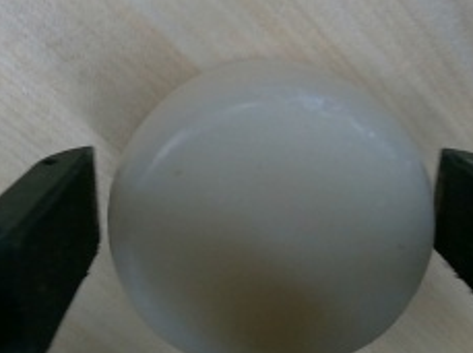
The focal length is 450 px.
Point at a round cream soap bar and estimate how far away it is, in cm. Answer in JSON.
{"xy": [271, 207], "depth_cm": 7.3}
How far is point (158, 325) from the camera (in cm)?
8.0
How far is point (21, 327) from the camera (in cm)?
6.5
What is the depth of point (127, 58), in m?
0.109
